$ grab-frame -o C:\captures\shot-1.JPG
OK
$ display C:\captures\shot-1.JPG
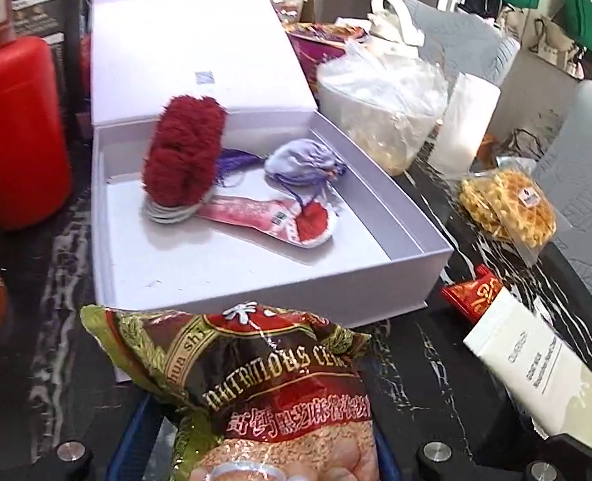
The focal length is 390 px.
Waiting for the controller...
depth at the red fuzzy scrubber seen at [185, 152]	27.1 cm
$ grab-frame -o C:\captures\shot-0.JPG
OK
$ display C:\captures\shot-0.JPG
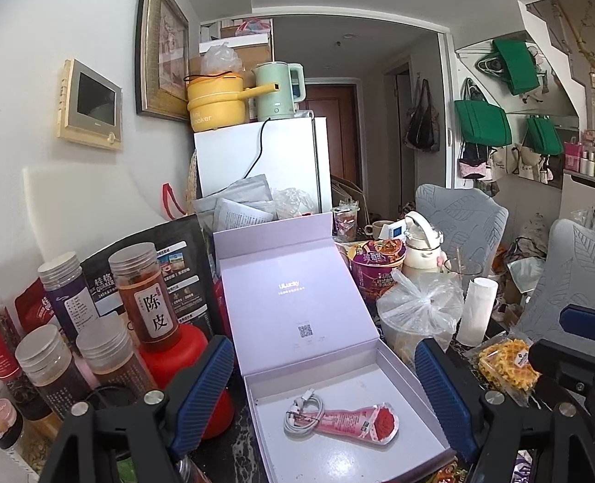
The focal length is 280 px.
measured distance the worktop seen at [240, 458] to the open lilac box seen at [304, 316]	24.3 cm
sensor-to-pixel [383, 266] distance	56.6 cm
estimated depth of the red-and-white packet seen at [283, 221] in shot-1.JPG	30.5 cm
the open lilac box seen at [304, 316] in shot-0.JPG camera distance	43.8 cm
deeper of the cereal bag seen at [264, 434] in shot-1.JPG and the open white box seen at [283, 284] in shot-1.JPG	the open white box
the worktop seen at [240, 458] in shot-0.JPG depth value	28.8 cm
